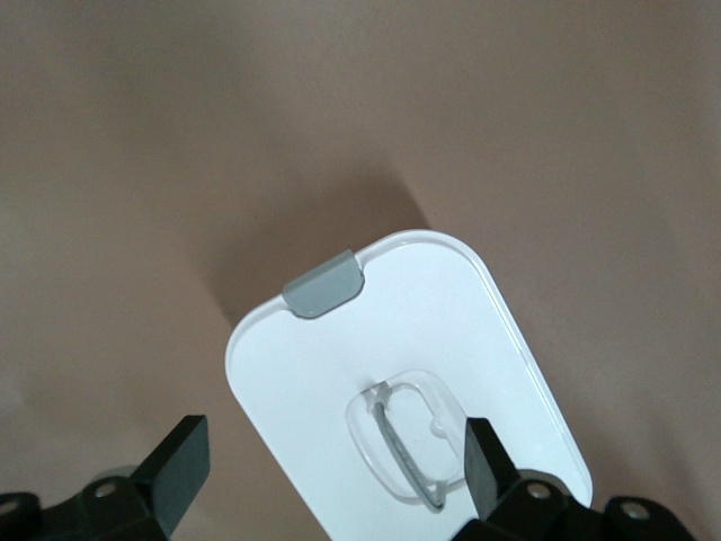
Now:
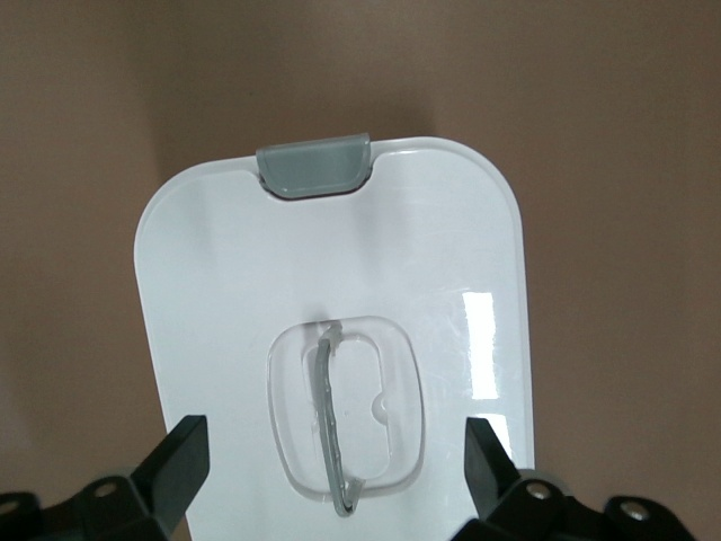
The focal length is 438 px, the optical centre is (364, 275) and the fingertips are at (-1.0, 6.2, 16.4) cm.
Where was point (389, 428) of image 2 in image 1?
[449, 439]
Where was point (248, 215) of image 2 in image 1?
[294, 338]
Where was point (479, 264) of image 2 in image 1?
[467, 309]
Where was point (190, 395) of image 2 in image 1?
[304, 460]
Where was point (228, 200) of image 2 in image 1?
[277, 333]
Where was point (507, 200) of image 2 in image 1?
[471, 259]
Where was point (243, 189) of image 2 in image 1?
[284, 323]
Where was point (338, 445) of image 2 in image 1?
[416, 464]
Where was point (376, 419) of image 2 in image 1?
[437, 437]
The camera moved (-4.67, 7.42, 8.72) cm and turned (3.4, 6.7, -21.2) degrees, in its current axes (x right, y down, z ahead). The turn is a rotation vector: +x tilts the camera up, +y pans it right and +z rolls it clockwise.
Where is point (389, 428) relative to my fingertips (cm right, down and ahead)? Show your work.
Same point in image 1: (449, 439)
Lens distortion: small
Corrected for the turn = (449, 439) rotated by (-3.4, -6.7, 21.2) degrees = (329, 478)
Parallax in x = 329 - 389 = -60 px
Pixels from centre = 329 - 364 = -35 px
Depth = (focal length * move right - pixels from centre * move ahead) / parallax = (438 * (-4.67) - (-35) * 8.72) / (-60) = (-2045.46 - (-305.2)) / (-60) = -1740.26 / (-60) = 29.0 cm
Right of the camera = (x - centre x) * depth / focal length = (389 - 364) * 29.0 / 438 = 1.7 cm
Down from the camera = (y - centre y) * depth / focal length = (428 - 275) * 29.0 / 438 = 10.1 cm
From the fingertips = (right, down, depth) - fingertips = (1.7, 10.1, 29.0) - (-1.0, 6.2, 16.4) = (2.7, 3.9, 12.6) cm
If I closed now, would that point be between the fingertips? no
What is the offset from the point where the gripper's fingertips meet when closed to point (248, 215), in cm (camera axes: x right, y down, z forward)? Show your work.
Same point in image 1: (294, 338)
Lens distortion: small
Corrected for the turn = (294, 338) rotated by (-3.4, -6.7, 21.2) degrees = (217, 326)
Parallax in y = 326 - 215 = 111 px
Pixels from centre = 326 - 275 = 51 px
Depth = (focal length * move down - pixels from centre * move ahead) / parallax = (438 * 7.42 - 51 * 8.72) / 111 = (3249.96 - 444.72) / 111 = 2805.24 / 111 = 25.3 cm
Right of the camera = (x - centre x) * depth / focal length = (248 - 364) * 25.3 / 438 = -6.7 cm
Down from the camera = (y - centre y) * depth / focal length = (215 - 275) * 25.3 / 438 = -3.5 cm
From the fingertips = (right, down, depth) - fingertips = (-6.7, -3.5, 25.3) - (-1.0, 6.2, 16.4) = (-5.7, -9.7, 8.9) cm
If I closed now, would that point be between the fingertips? no
